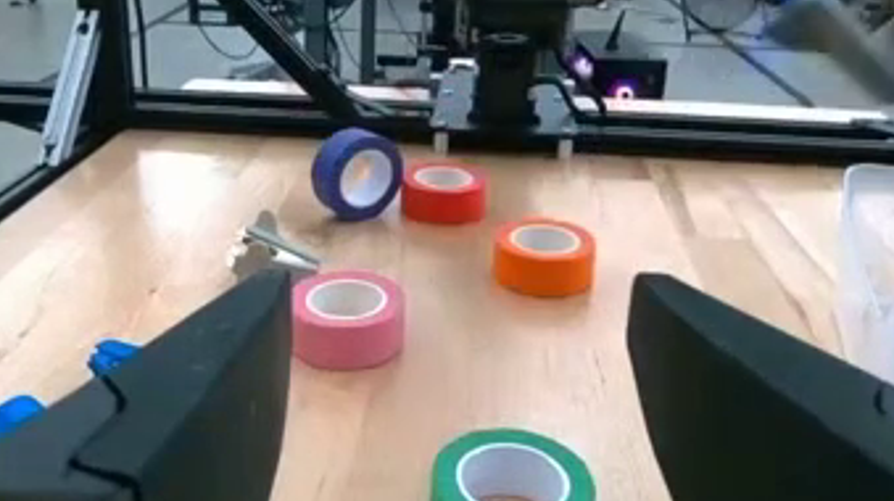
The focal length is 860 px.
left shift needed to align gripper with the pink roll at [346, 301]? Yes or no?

yes

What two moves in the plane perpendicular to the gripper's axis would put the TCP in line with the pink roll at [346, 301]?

left 3.7 cm, down 17.1 cm

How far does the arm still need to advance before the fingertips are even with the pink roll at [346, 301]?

approximately 30.9 cm

